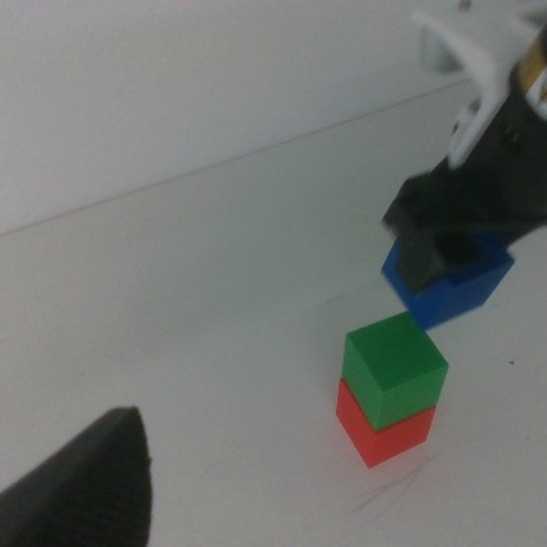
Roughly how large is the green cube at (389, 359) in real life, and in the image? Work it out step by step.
True size: about 6.6 cm
Edge pixels: (372, 325), (416, 412)
Size in pixels = sqrt((416 - 372)^2 + (412 - 325)^2) = 97 px
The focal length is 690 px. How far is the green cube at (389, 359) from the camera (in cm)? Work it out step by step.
Depth = focal length * true size / size in pixels = 690 * 6.6 / 97 = 46.9 cm
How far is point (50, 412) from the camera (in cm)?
53.2
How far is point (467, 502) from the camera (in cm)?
49.6
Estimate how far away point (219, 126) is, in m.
0.704
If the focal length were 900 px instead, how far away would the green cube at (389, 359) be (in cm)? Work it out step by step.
Depth = focal length * true size / size in pixels = 900 * 6.6 / 97 = 61.2 cm
